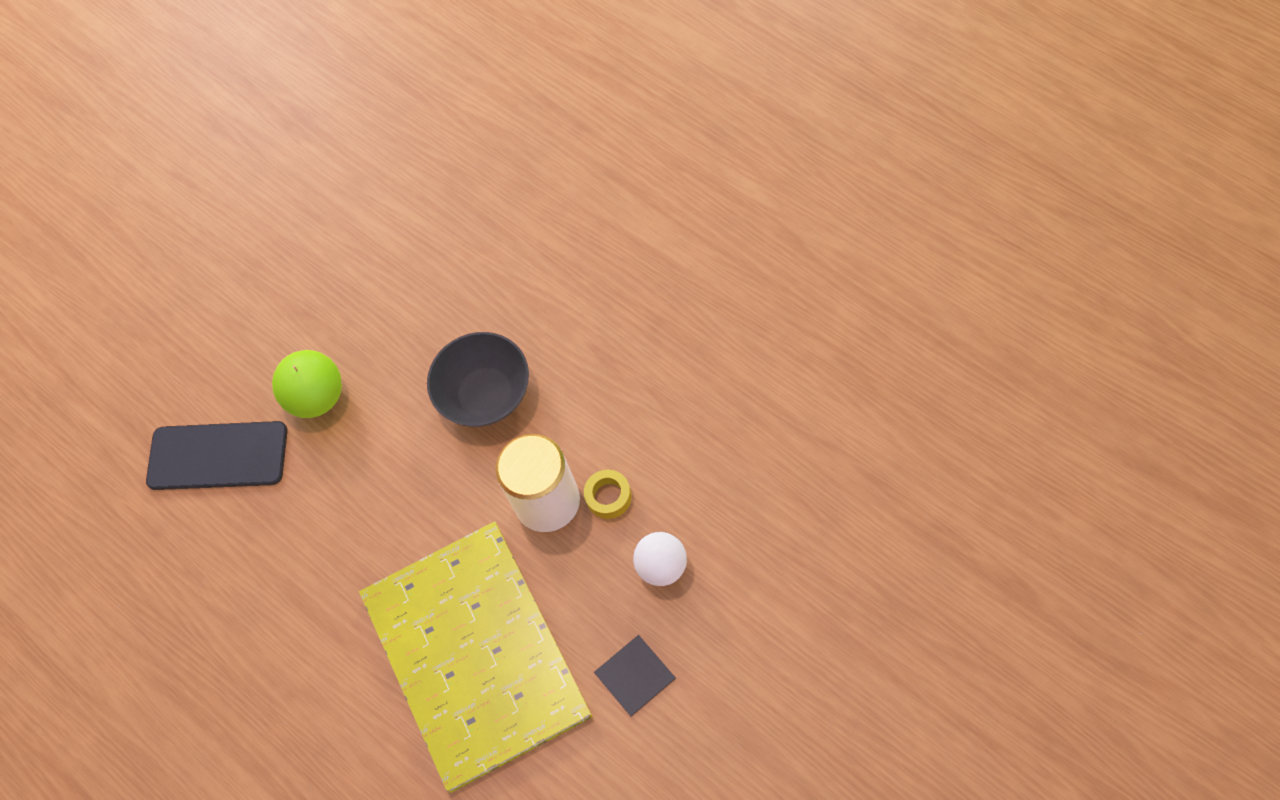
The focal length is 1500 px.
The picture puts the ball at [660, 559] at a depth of 5 ft.
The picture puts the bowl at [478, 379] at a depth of 6 ft.
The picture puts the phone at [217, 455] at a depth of 6 ft.
